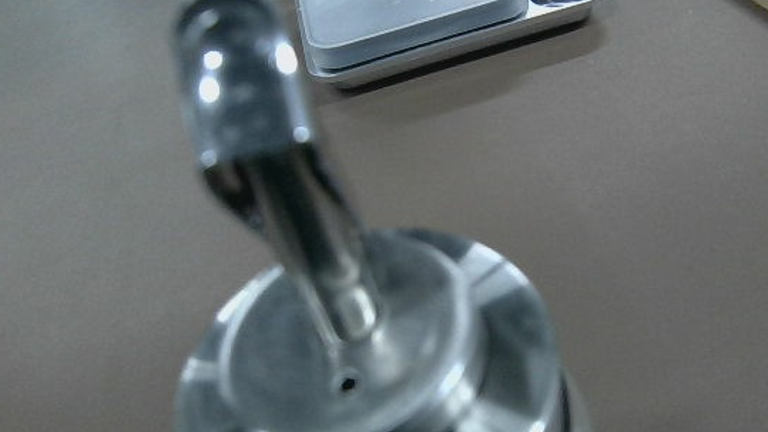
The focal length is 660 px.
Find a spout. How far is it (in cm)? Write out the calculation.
Pixel: (247, 110)
Edge pixels: (212, 191), (319, 151)
Size in pixels = sqrt((319 - 212)^2 + (191 - 151)^2) = 114 px
True size: about 1.6 cm
Depth = focal length * true size / size in pixels = 660 * 1.6 / 114 = 9.3 cm
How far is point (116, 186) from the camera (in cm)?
41.5
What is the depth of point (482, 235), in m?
0.327
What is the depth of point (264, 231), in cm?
9.7
